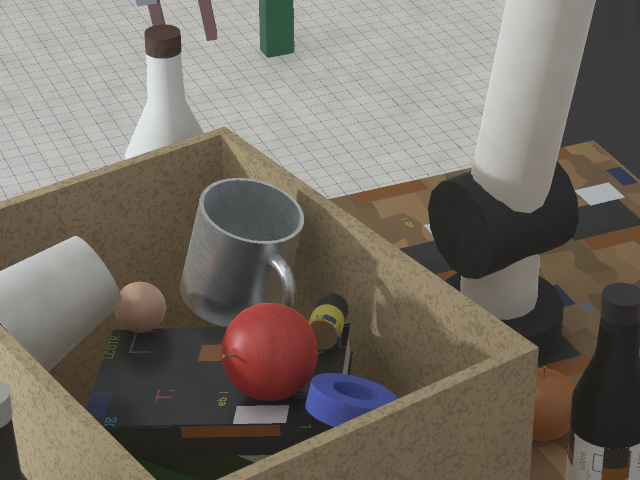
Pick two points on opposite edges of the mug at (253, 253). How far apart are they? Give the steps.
Physical span ~ 8.2 cm
Endpoints: (189, 247), (293, 258)
Span in pixels = sqrt((293 - 189)**2 + (258 - 247)**2) = 105 px
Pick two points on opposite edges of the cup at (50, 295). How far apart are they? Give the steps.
Physical span ~ 9.0 cm
Endpoints: (10, 334), (96, 253)
Span in pixels = sqrt((96 - 10)**2 + (334 - 253)**2) = 118 px
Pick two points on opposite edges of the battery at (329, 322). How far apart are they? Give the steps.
Physical span ~ 2.5 cm
Endpoints: (311, 316), (342, 327)
Span in pixels = sqrt((342 - 311)**2 + (327 - 316)**2) = 33 px
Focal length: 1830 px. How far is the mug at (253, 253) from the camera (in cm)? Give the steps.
Distance from the camera = focal length * physical span / span in pixels = 1830 * 8.2 / 105 = 142.9 cm
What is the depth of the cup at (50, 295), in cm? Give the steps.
Distance from the camera = focal length * physical span / span in pixels = 1830 * 9.0 / 118 = 139.6 cm
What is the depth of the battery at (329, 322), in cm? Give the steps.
Distance from the camera = focal length * physical span / span in pixels = 1830 * 2.5 / 33 = 138.6 cm
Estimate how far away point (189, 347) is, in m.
1.402
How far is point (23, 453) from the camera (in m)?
1.313
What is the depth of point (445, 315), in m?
1.337
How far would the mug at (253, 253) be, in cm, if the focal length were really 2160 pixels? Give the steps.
Distance from the camera = focal length * physical span / span in pixels = 2160 * 8.2 / 105 = 168.7 cm
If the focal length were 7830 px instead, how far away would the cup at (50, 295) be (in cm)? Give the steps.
Distance from the camera = focal length * physical span / span in pixels = 7830 * 9.0 / 118 = 597.2 cm
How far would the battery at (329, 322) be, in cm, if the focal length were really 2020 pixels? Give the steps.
Distance from the camera = focal length * physical span / span in pixels = 2020 * 2.5 / 33 = 153.0 cm
